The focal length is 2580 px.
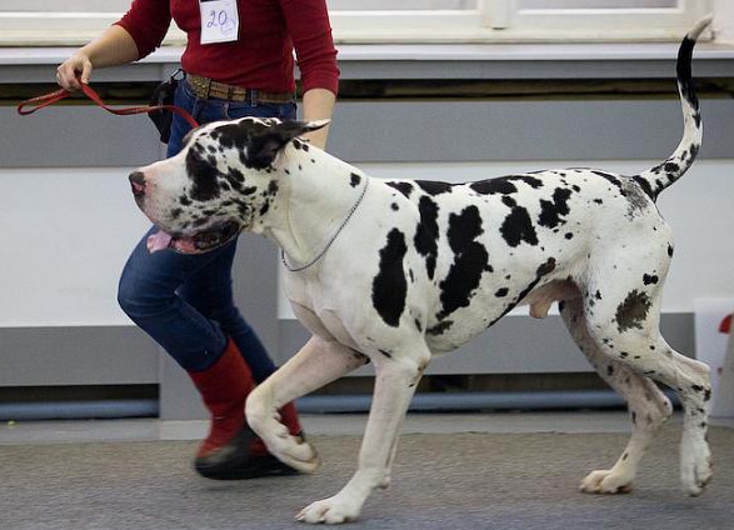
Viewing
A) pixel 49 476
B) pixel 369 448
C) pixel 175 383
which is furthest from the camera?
pixel 175 383

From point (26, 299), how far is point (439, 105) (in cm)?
186

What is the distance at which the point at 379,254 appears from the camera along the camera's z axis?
7152mm

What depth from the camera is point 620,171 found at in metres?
10.8

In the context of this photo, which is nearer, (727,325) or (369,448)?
(369,448)

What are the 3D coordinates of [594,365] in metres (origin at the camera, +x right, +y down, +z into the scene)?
(0.74, 0.33, 8.35)

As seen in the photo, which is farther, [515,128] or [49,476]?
[515,128]

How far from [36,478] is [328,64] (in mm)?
1989

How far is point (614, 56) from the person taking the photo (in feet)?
34.8

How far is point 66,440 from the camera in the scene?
986 centimetres

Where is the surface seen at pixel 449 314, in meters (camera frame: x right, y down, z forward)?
(0.24, 0.14, 7.47)

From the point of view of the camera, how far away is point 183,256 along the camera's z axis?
776cm

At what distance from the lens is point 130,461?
9.11m

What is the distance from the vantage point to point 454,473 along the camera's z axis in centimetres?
882

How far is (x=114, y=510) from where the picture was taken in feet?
25.8

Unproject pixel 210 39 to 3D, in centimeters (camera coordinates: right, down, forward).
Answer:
(-46, -67, 766)

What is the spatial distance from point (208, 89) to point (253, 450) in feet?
4.33

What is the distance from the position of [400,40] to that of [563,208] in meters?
3.38

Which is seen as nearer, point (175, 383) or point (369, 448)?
point (369, 448)

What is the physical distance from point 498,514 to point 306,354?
0.78 m

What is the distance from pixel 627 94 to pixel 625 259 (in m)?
3.27

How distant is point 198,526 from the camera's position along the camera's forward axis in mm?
7502

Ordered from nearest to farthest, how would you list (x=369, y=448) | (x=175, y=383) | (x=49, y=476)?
(x=369, y=448) < (x=49, y=476) < (x=175, y=383)
